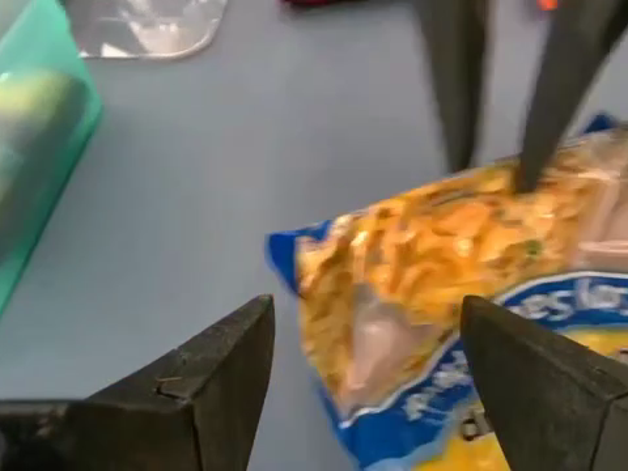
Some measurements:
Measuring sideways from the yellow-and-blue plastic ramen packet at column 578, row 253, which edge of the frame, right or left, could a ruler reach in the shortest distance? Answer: right
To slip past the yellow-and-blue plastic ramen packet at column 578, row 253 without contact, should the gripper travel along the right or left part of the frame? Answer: left
